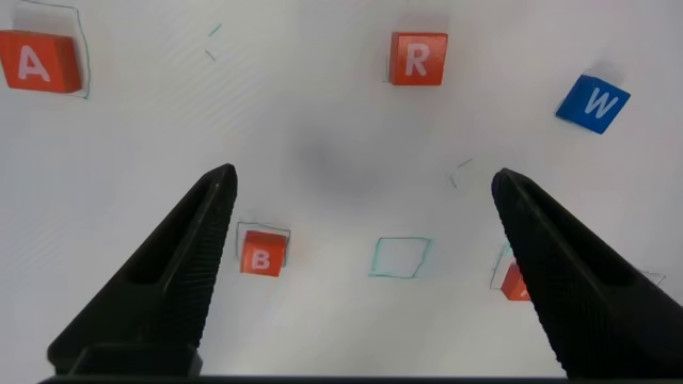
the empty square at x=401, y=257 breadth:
0.04 metres
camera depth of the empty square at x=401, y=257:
0.28 metres
